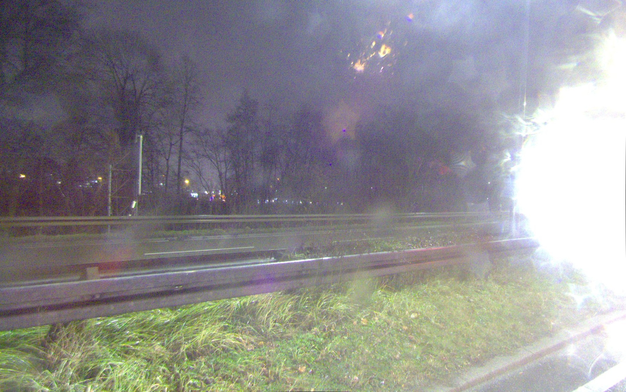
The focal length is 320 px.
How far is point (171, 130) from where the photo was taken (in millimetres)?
36811

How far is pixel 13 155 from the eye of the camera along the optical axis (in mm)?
16583

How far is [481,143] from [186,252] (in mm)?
35781

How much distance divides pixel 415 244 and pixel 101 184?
1250 cm

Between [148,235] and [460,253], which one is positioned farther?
[148,235]

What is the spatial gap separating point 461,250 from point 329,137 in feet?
150

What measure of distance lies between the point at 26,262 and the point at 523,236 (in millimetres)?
9870

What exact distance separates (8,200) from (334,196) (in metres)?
17.9

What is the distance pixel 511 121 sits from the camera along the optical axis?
241 inches

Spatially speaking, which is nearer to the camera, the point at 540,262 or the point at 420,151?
the point at 540,262

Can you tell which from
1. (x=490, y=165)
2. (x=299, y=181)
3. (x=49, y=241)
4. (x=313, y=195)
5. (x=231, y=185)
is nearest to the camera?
(x=49, y=241)

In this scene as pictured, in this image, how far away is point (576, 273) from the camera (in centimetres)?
594

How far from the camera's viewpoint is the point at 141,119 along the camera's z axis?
33.6m

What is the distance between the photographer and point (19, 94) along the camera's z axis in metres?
16.8

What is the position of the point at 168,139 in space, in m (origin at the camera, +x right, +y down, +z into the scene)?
(-16.67, -6.43, 36.41)

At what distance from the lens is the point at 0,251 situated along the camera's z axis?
8.10m

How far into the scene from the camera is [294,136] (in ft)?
126

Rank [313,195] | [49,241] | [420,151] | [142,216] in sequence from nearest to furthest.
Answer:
[49,241] < [142,216] < [313,195] < [420,151]

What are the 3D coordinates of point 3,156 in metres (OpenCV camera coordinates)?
(-14.45, -1.87, 14.88)

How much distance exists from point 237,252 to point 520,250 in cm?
628

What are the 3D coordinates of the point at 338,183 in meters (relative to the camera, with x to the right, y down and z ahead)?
(1.59, -0.98, 22.00)

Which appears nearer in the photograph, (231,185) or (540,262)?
(540,262)

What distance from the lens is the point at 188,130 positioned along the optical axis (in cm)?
4160
